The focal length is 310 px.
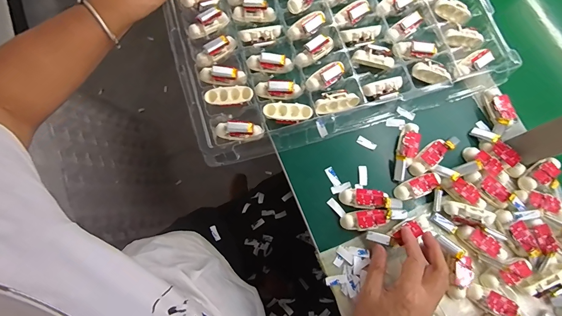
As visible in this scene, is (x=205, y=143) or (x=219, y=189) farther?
(x=219, y=189)

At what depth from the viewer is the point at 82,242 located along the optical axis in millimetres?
279

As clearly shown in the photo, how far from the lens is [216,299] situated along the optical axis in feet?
1.435

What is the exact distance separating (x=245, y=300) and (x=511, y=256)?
1.240 ft

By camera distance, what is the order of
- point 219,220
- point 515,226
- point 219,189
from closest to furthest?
point 515,226, point 219,220, point 219,189

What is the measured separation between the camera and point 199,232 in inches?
21.50

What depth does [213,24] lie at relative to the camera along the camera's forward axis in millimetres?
456

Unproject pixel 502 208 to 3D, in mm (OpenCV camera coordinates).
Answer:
(292, 67, 405)

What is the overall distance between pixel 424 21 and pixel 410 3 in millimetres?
33

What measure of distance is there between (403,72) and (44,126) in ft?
2.719

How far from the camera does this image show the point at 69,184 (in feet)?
2.438

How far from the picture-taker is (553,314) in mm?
381

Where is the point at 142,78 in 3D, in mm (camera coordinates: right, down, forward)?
(-569, -328, 1260)

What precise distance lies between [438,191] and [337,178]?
13.2 cm

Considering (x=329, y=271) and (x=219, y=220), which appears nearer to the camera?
(x=329, y=271)

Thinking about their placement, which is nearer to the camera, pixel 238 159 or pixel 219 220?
pixel 238 159

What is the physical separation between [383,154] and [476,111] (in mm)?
155

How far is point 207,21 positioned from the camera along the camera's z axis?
448 mm

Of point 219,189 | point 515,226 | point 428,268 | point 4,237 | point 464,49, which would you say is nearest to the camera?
point 4,237

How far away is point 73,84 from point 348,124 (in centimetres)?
34.9

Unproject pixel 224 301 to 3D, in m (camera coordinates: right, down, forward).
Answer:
(-0.083, 0.208, 0.445)

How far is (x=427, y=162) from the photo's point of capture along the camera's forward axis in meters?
0.412

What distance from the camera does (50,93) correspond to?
0.339 m
